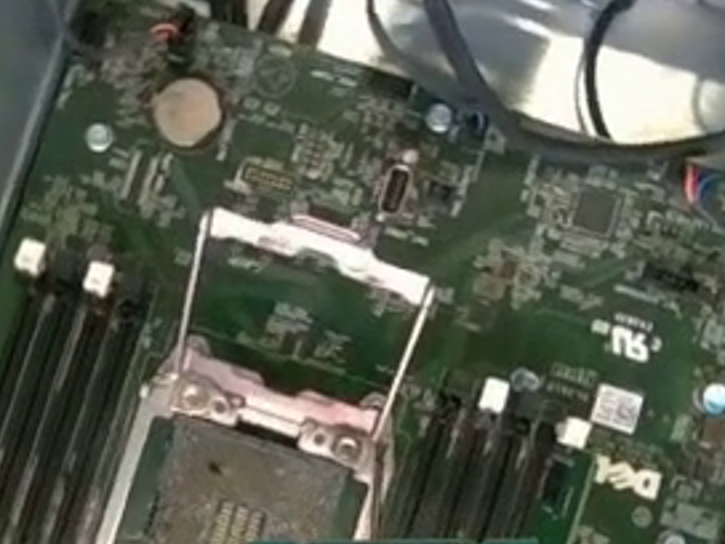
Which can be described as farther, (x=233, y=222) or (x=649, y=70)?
(x=649, y=70)

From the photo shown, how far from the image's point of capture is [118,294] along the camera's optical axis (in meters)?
0.294

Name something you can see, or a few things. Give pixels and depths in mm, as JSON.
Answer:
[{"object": "cover", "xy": [307, 300], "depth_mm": 310}, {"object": "green board", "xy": [686, 348], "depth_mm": 310}]

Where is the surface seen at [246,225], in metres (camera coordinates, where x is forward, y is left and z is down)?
(0.309, 0.034, -0.014)

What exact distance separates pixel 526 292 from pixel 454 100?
0.060 meters

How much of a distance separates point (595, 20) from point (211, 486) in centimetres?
18.3

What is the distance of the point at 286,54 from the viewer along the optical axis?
31.6cm

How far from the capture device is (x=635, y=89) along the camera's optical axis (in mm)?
329

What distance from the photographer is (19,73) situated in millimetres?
289

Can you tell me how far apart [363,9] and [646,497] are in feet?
0.557

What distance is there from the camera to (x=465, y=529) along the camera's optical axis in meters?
0.301

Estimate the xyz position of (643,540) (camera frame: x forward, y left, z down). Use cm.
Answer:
(30.6, -8.1, 7.7)

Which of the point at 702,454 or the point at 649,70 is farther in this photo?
the point at 649,70

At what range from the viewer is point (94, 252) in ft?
1.016

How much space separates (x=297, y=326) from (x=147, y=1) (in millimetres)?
107

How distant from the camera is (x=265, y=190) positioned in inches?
12.31

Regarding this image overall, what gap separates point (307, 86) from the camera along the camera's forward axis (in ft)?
1.034
